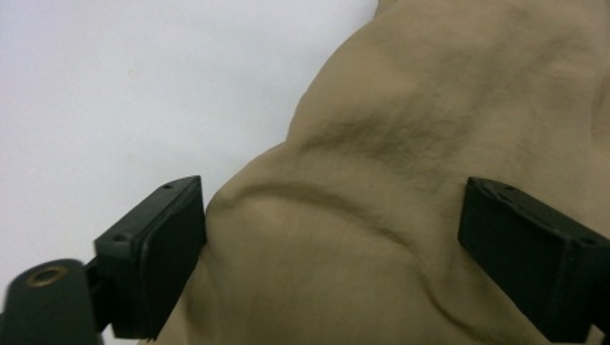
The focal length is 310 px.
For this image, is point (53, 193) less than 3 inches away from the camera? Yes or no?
No
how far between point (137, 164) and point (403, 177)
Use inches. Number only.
4.6
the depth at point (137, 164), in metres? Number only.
0.144
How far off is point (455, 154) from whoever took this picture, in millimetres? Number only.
99
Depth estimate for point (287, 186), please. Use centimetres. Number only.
9.8
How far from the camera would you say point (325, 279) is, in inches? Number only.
3.7
